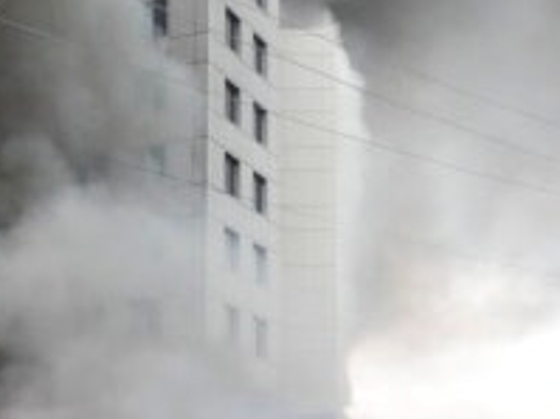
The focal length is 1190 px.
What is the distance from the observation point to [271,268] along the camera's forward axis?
1443 inches

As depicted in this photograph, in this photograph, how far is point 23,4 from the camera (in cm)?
2603

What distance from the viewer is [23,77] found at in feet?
84.6

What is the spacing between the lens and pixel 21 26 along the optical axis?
26.0 m

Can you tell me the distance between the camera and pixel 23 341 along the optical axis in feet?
70.4

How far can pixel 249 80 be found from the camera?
1458 inches

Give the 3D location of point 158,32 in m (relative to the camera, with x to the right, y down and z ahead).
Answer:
(-3.54, -5.12, 34.85)

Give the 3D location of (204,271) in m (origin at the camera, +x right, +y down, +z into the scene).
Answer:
(-2.05, 1.66, 31.80)

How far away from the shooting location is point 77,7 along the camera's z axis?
1068 inches

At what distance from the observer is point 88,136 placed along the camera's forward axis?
88.3 feet

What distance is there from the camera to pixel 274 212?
123ft
